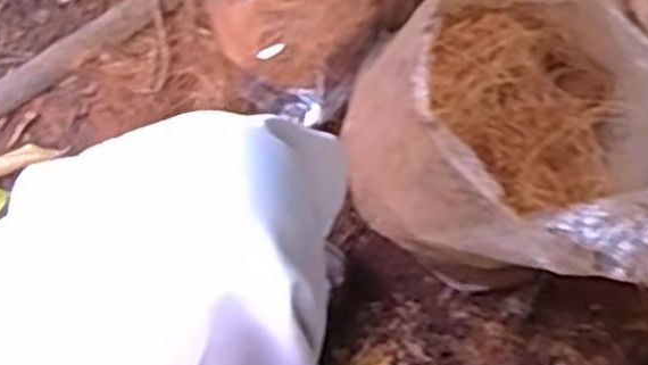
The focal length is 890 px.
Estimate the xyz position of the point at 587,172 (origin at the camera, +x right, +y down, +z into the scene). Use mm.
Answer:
(198, -8, 712)

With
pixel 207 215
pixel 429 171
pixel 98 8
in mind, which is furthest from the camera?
pixel 98 8

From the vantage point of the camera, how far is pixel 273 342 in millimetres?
359

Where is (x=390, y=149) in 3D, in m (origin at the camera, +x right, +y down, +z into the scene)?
(0.047, -0.024, 0.667)

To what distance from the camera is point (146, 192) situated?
1.206 feet

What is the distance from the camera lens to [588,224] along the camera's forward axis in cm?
62.4

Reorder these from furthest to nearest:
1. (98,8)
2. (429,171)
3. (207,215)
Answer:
(98,8) > (429,171) > (207,215)

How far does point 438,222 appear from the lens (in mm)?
659

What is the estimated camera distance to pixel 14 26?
0.888 meters

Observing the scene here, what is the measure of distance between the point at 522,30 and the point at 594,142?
103 millimetres

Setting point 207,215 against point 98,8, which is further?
point 98,8

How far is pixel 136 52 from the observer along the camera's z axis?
2.920ft

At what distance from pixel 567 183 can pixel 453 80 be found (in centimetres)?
11.7

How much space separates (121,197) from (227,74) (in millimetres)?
534

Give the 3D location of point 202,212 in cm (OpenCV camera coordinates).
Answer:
(-4.9, 1.2, 36.0)

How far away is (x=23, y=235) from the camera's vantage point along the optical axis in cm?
36.6

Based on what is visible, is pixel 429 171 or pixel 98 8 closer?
pixel 429 171

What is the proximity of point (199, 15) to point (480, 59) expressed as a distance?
0.334 metres

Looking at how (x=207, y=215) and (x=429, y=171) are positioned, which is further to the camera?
(x=429, y=171)

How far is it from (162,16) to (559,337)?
49.6 centimetres

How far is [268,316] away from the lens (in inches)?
13.81

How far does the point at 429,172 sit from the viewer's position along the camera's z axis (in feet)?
2.084

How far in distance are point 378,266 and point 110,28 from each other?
0.361m
